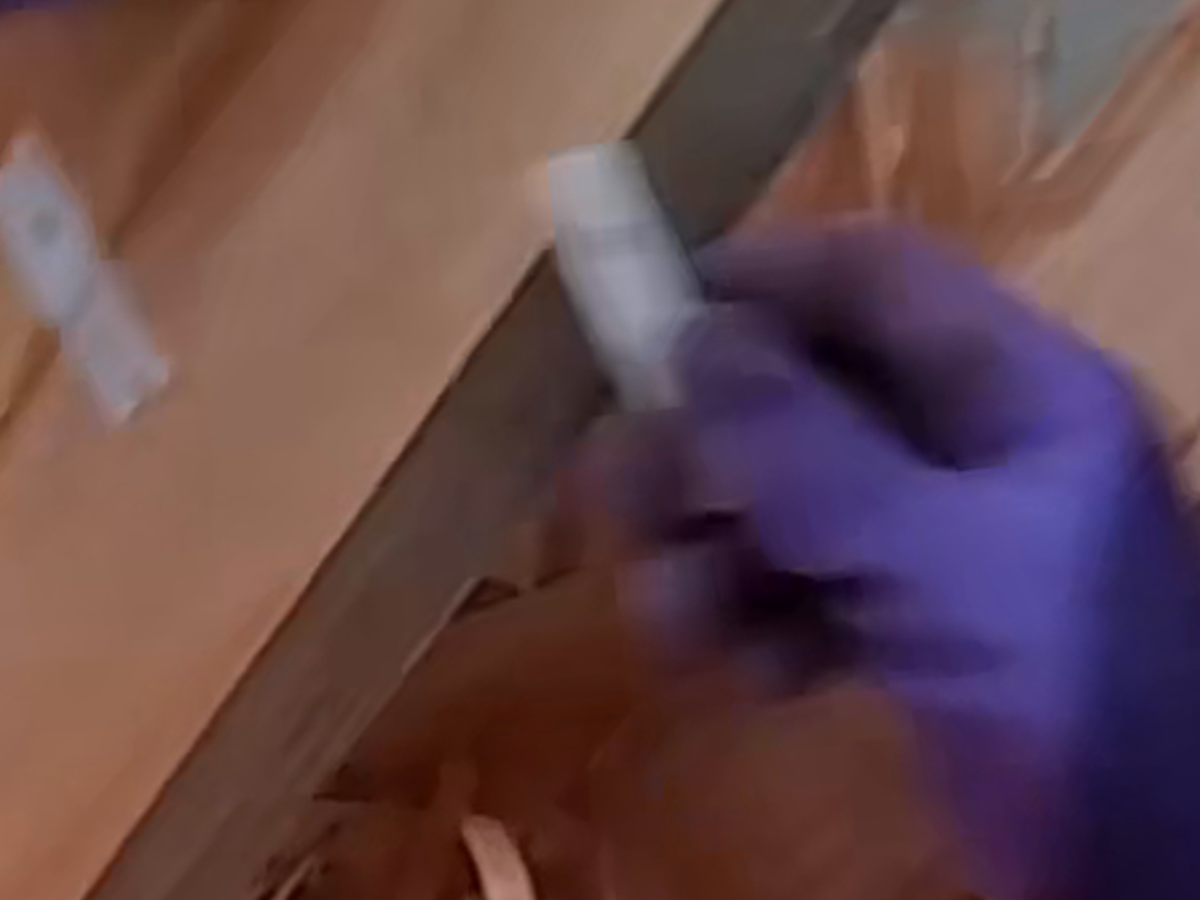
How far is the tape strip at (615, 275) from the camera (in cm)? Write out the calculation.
Edge pixels: (563, 151), (677, 404)
Physical size ≈ 4.6 cm
Apparent size = √((677 - 563)² + (404 - 151)²) = 277 px
Focal length ≈ 1880 px
Distance = focal length × physical size / apparent size = 1880 × 4.6 / 277 = 31.2 cm
